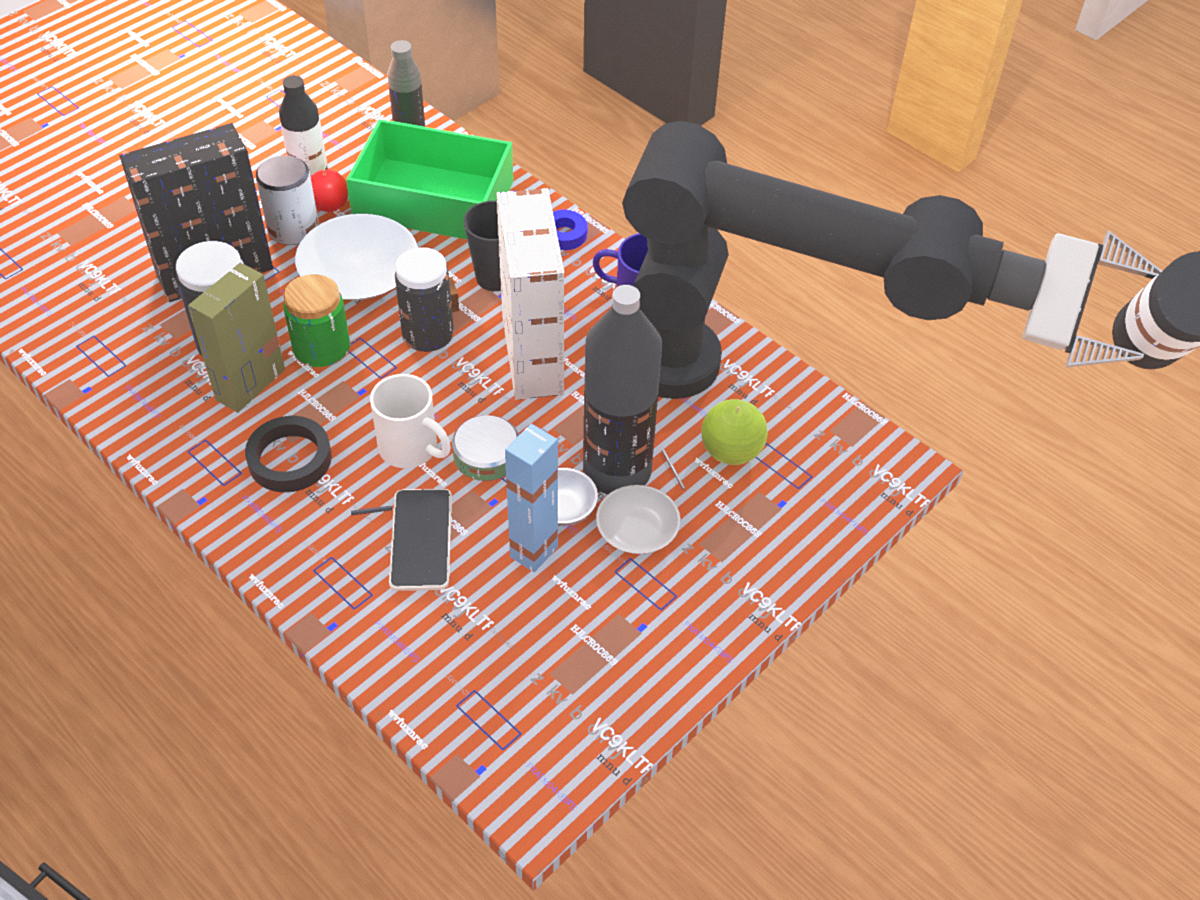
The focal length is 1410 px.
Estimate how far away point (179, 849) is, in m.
2.38
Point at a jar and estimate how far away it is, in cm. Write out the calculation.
Position in the image: (424, 299)
Opposite edges: (418, 248), (430, 351)
Span in the image = √((430 - 418)² + (351 - 248)²) = 104 px
Real span ≈ 14.3 cm
Distance = focal length · real span / span in the image = 1410 · 14.3 / 104 = 193.9 cm
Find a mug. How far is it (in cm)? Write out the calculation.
Position in the image: (410, 433)
Opposite edges: (391, 376), (419, 464)
Span in the image = √((419 - 391)² + (464 - 376)²) = 92 px
Real span ≈ 11.6 cm
Distance = focal length · real span / span in the image = 1410 · 11.6 / 92 = 177.8 cm
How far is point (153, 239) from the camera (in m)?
1.86
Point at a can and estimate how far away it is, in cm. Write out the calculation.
Position in the image: (286, 199)
Opposite edges: (278, 156), (296, 244)
Span in the image = √((296 - 278)² + (244 - 156)²) = 90 px
Real span ≈ 12.4 cm
Distance = focal length · real span / span in the image = 1410 · 12.4 / 90 = 194.3 cm
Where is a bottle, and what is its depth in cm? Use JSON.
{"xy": [1163, 316], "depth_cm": 144.8}
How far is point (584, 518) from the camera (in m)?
1.72
